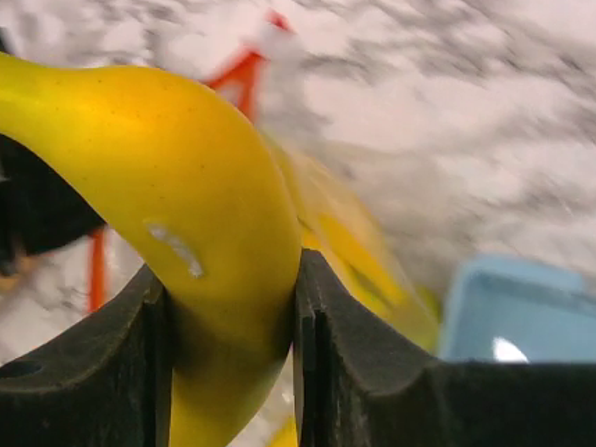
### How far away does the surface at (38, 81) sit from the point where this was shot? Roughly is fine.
Depth: 0.09m.

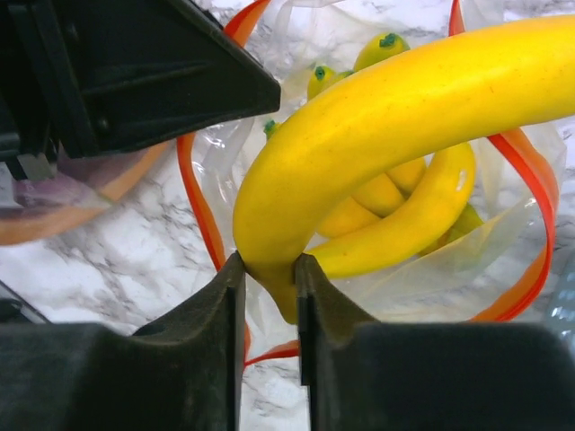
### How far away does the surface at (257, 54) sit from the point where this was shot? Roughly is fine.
Depth: 0.40m.

